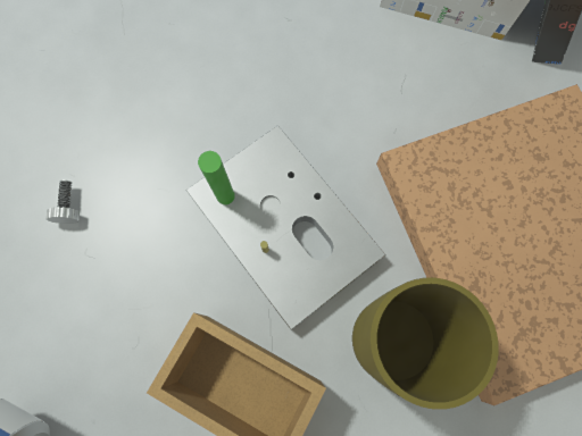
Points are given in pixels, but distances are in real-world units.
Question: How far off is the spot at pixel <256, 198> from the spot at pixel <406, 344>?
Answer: 5.2 inches

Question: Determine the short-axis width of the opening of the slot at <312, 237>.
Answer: 0.7 inches

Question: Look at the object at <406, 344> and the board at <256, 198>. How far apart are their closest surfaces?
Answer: 0.7 inches

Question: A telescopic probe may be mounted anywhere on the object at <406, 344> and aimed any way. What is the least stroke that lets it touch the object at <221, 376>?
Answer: 0.9 inches

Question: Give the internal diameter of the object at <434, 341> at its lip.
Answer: 2.0 inches

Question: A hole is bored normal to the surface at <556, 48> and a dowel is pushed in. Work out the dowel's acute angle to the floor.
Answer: 0 deg

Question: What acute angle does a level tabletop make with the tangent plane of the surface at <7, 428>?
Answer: 71 deg

